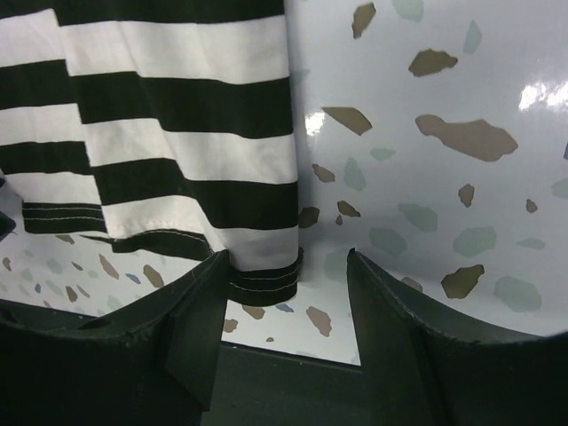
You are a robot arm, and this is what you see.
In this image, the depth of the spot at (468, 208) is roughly 12 cm.
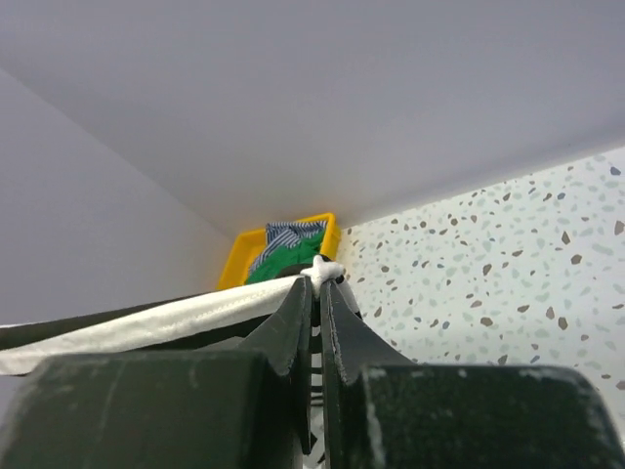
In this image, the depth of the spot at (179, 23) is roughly 64 cm.
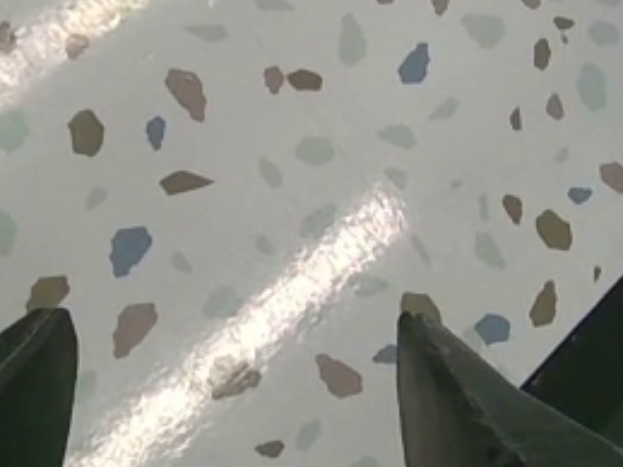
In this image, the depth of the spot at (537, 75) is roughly 39 cm.
